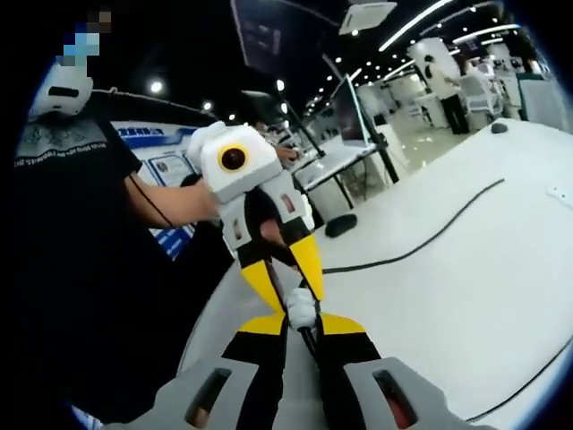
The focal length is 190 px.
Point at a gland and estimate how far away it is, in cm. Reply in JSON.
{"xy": [301, 307], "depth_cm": 11.4}
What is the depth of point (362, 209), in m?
0.571
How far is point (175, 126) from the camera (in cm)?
195.0
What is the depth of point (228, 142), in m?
0.147
